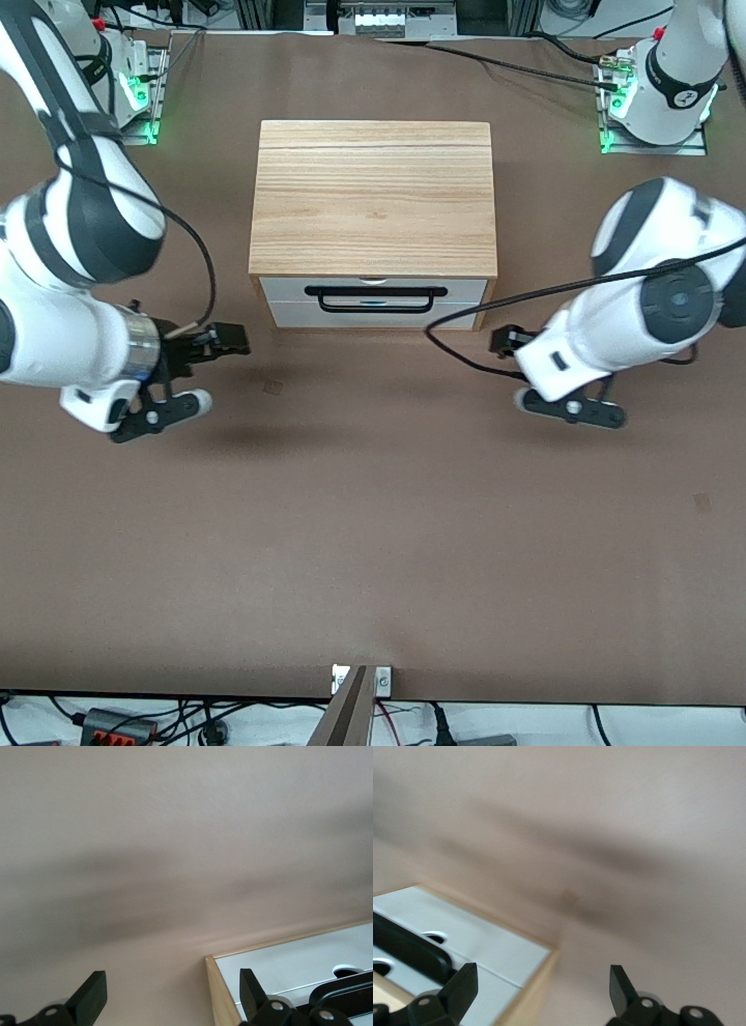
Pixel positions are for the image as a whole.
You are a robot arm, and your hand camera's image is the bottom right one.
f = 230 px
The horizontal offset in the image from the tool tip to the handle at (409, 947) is 18.7cm left.
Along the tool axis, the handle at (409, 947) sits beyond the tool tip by 12.7cm.
